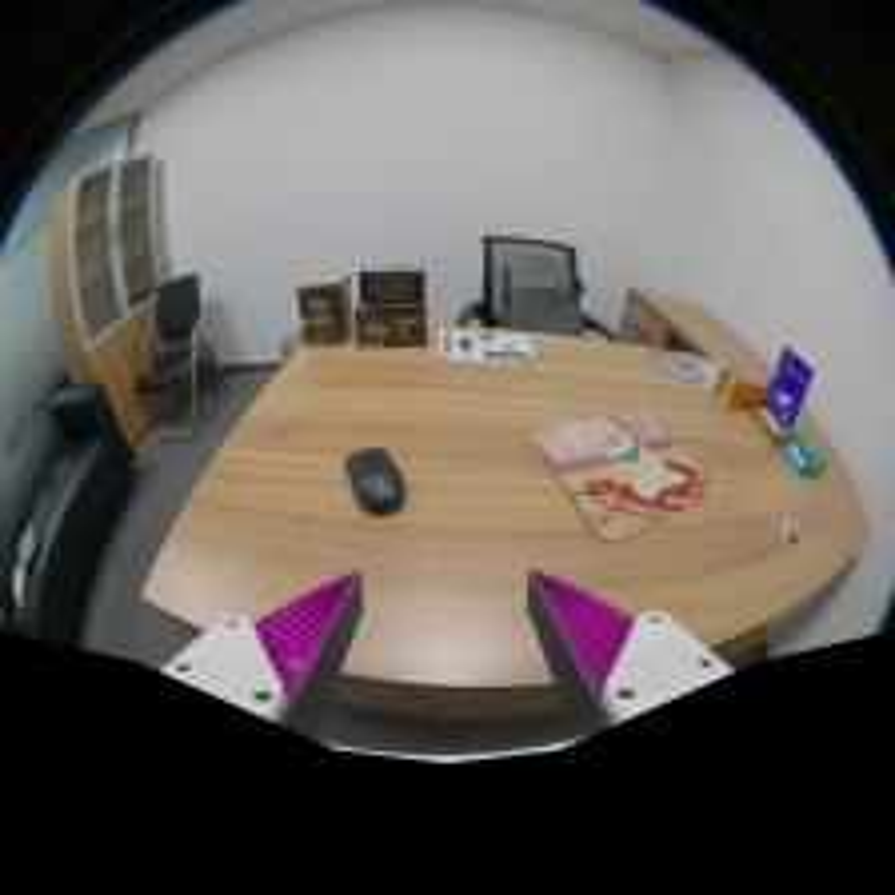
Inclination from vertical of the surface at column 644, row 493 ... 90°
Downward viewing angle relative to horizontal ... 42°
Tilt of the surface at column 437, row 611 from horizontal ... 0°
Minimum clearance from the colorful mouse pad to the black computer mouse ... 8 inches
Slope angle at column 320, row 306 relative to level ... 89°
